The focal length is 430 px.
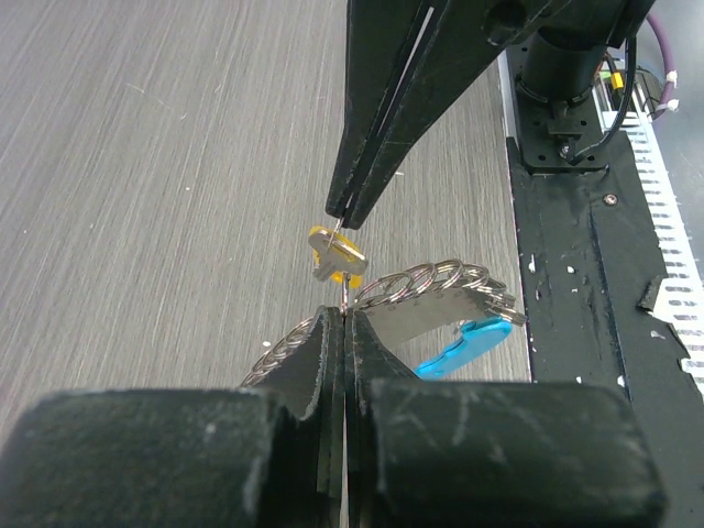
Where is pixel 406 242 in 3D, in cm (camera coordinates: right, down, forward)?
(4.3, -1.9, 35.1)

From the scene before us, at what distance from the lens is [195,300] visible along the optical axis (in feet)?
1.120

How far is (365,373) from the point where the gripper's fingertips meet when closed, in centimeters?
6.1

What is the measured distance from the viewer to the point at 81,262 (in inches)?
14.44

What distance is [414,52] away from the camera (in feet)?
0.337

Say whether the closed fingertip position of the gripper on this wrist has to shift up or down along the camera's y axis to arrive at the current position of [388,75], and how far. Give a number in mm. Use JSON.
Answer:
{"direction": "up", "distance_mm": 66}

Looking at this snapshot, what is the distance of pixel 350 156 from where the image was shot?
4.97 inches

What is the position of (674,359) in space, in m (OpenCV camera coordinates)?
(0.220, 0.063, 0.291)

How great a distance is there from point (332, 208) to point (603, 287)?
26.5 centimetres

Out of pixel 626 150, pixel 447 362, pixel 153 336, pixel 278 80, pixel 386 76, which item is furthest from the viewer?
pixel 278 80

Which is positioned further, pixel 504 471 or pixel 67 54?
pixel 67 54

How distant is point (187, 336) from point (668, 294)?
35.8 cm

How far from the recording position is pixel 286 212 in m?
0.373

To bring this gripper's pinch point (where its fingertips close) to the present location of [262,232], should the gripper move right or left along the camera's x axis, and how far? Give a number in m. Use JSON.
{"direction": "left", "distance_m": 0.073}

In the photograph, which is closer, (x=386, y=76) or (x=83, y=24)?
(x=386, y=76)

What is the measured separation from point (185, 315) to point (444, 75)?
11.48 inches

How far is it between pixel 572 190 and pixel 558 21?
13.0cm

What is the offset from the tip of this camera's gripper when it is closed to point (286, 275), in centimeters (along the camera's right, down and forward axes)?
(-5.0, -1.1, 19.6)

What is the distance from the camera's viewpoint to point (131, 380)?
0.316m

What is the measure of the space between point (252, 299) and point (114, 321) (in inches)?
4.37

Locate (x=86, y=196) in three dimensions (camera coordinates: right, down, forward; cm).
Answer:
(-24.9, -6.5, 39.9)

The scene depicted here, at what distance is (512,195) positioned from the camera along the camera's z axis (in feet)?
1.197

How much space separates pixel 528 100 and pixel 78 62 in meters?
0.492

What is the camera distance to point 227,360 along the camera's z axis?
12.50 inches

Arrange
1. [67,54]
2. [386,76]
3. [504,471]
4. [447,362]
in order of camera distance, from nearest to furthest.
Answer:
[504,471] → [386,76] → [447,362] → [67,54]

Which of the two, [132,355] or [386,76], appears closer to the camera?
[386,76]

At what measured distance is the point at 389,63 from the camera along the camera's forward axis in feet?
0.342
